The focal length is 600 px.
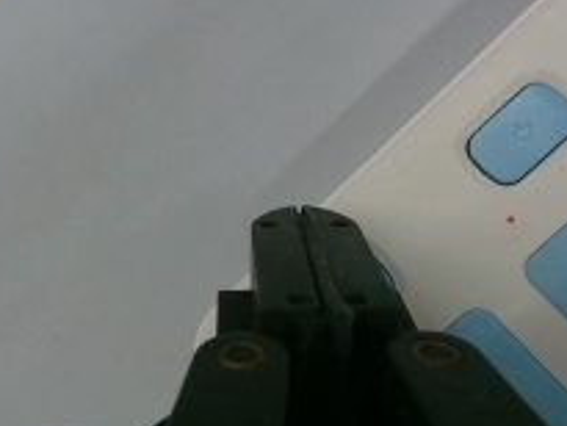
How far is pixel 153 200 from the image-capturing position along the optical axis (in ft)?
0.506

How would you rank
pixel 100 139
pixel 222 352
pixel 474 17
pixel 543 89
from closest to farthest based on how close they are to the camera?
pixel 222 352 < pixel 543 89 < pixel 474 17 < pixel 100 139

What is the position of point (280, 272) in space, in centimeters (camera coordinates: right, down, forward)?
(-0.1, 0.8, 8.5)

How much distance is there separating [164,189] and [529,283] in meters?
0.090

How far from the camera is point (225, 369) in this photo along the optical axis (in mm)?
68

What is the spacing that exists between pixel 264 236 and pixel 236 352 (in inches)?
1.02

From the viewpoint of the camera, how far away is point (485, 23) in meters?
0.140

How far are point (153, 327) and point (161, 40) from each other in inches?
3.00

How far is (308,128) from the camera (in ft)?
0.482

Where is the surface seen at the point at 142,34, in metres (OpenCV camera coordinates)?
(-0.039, -0.049, 0.163)

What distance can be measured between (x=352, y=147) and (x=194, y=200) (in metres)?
0.041

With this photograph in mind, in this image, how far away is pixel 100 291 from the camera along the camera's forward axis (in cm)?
15.4

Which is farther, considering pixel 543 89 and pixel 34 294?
pixel 34 294

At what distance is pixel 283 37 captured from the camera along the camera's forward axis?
152 mm

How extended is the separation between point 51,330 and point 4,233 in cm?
3.1

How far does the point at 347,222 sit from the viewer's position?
0.109 meters

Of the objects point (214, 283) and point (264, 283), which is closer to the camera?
point (264, 283)

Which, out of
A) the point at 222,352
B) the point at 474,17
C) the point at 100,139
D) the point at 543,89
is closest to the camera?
the point at 222,352

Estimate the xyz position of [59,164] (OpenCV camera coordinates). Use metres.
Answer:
(-0.062, -0.013, 0.163)

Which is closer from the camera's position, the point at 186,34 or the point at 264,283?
the point at 264,283

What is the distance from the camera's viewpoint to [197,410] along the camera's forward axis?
0.201 feet

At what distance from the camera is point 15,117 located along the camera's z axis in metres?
0.169

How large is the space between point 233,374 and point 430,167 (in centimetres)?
5.8
